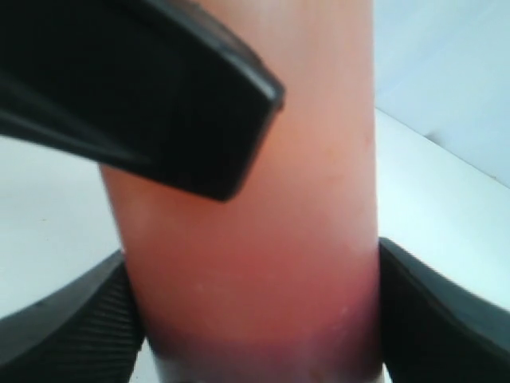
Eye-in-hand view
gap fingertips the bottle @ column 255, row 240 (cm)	4.7
